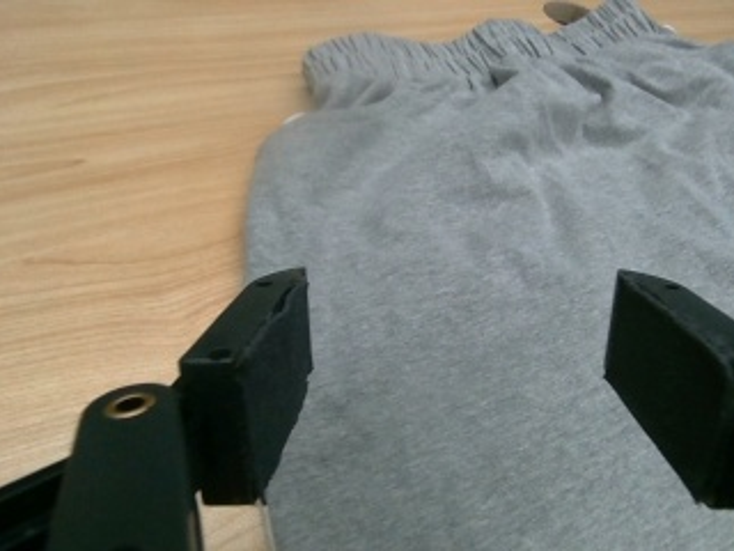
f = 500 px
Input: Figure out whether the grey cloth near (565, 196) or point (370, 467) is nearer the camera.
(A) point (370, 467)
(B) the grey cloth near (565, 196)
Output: (A)
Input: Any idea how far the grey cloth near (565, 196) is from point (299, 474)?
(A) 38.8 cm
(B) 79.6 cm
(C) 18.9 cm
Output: (C)
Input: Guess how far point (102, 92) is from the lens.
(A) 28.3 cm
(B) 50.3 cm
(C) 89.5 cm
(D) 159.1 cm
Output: (A)
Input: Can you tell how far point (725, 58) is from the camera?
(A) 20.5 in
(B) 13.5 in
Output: (B)
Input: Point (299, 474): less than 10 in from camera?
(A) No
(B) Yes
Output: (B)
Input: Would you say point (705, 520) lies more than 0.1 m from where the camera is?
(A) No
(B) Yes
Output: (B)
